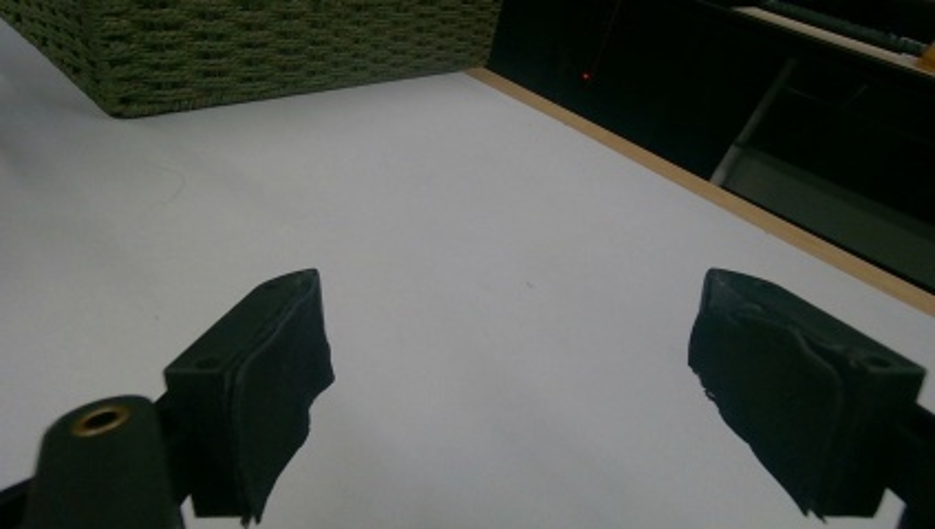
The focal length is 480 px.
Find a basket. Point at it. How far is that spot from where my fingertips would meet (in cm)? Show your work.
Where the fingertips would meet: pixel (504, 301), depth ~ 11.2 cm
Basket: pixel (252, 49), depth ~ 33.2 cm
Ahead = object depth - fingertip depth = 33.2 - 11.2 = 22.0 cm
Right of the fingertips ~ -15.7 cm
Down from the fingertips ~ -15.9 cm
Total distance = sqrt(ahead**2 + right**2 + down**2) = sqrt(22.0**2 + (-15.7)**2 + (-15.9)**2) = 31.4 cm
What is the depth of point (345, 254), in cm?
24.3
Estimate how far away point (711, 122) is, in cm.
151.6
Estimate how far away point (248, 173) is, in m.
0.279
